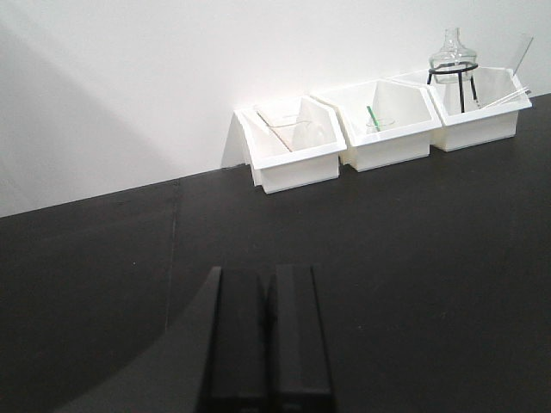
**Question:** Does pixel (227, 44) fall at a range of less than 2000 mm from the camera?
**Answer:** yes

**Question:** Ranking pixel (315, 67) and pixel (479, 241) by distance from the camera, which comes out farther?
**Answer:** pixel (315, 67)

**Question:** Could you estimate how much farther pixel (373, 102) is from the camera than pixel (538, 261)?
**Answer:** 468 mm

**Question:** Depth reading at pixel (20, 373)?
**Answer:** 389 mm

